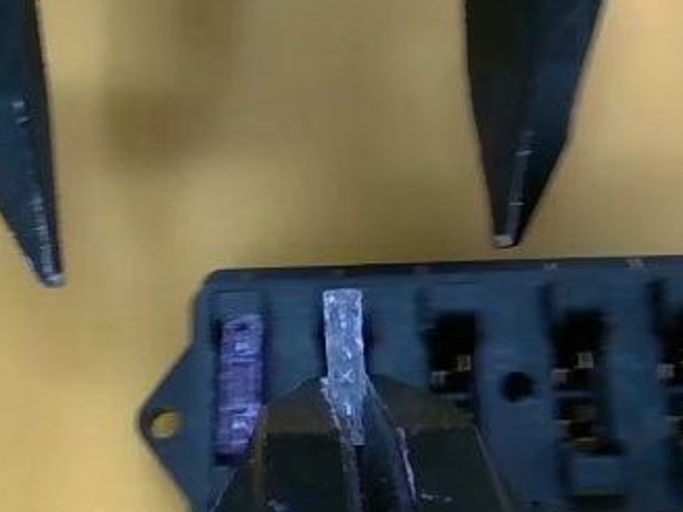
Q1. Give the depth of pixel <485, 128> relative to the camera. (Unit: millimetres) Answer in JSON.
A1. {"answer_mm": 128}

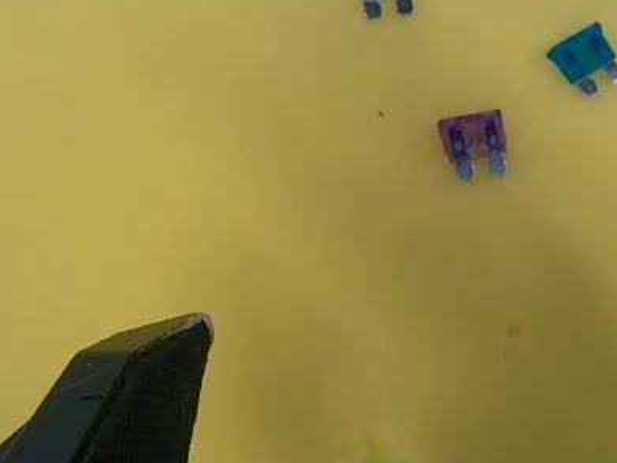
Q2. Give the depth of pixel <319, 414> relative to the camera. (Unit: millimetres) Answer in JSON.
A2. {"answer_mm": 139}

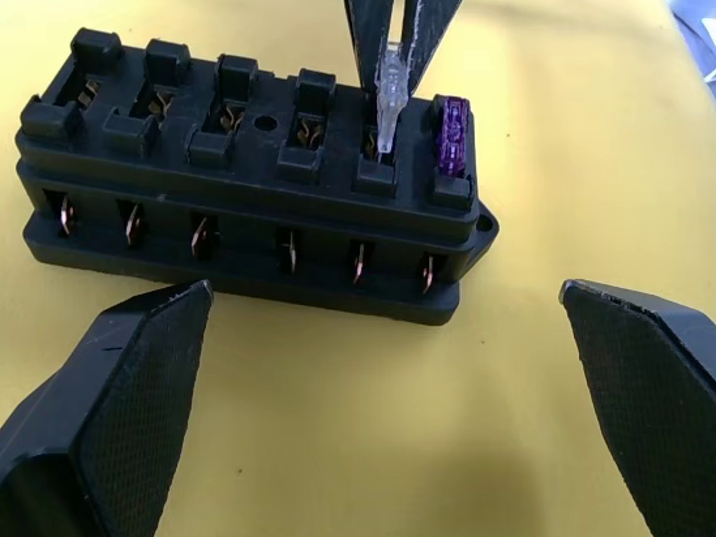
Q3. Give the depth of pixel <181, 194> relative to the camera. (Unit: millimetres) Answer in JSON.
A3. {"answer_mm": 97}

